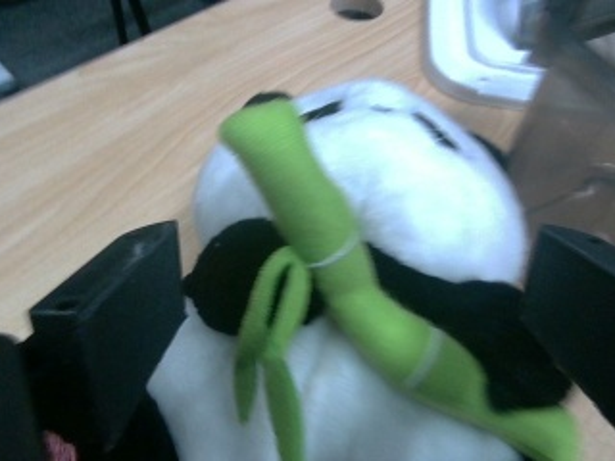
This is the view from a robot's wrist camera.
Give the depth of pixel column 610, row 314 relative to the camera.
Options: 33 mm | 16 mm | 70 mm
70 mm
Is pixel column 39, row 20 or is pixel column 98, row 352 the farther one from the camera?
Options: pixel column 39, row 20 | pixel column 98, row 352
pixel column 39, row 20
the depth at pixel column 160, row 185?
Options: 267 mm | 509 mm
267 mm
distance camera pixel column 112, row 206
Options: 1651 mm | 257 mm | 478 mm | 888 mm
257 mm
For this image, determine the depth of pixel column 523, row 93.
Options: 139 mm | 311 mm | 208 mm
311 mm
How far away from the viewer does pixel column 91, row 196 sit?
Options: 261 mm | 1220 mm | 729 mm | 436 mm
261 mm
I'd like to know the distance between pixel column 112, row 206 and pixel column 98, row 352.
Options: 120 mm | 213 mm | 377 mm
213 mm
